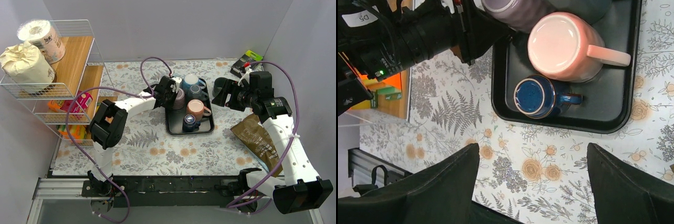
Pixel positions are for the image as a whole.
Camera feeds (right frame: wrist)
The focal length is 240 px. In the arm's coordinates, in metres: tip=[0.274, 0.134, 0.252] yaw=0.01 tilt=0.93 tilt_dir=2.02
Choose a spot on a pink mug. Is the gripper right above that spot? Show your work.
Pink mug: at (562, 47)
Going straight down, the gripper lands at: (614, 121)
Offset right in the image ~ -0.045 m
Offset up in the image ~ 0.094 m
Image right, in the arm's axes = (cos(yaw), sin(yaw)) = (cos(0.01), sin(0.01)) = (1.000, 0.010)
Image up, in the arm's axes = (-sin(yaw), cos(yaw)) = (-0.010, 1.000)
Move = offset right * image right + offset up * image up = -0.045 * (1.000, 0.010) + 0.094 * (-0.010, 1.000) = (-0.046, 0.094) m
New position = tip + move = (0.274, 0.134) + (-0.046, 0.094) = (0.228, 0.228) m
Length of the move = sqrt((-0.046)**2 + 0.094**2) = 0.105 m
Lined up (within 0.02 m)? 0.105 >= 0.02, so no
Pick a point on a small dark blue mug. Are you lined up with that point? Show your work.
Small dark blue mug: at (534, 96)
Going straight down, the gripper lands at: (614, 121)
Offset right in the image ~ -0.092 m
Offset up in the image ~ 0.037 m
Image right, in the arm's axes = (cos(yaw), sin(yaw)) = (cos(0.01), sin(0.01)) = (1.000, 0.010)
Image up, in the arm's axes = (-sin(yaw), cos(yaw)) = (-0.010, 1.000)
Move = offset right * image right + offset up * image up = -0.092 * (1.000, 0.010) + 0.037 * (-0.010, 1.000) = (-0.092, 0.036) m
New position = tip + move = (0.274, 0.134) + (-0.092, 0.036) = (0.182, 0.170) m
Length of the move = sqrt((-0.092)**2 + 0.036**2) = 0.099 m
Lined up (within 0.02 m)? 0.099 >= 0.02, so no
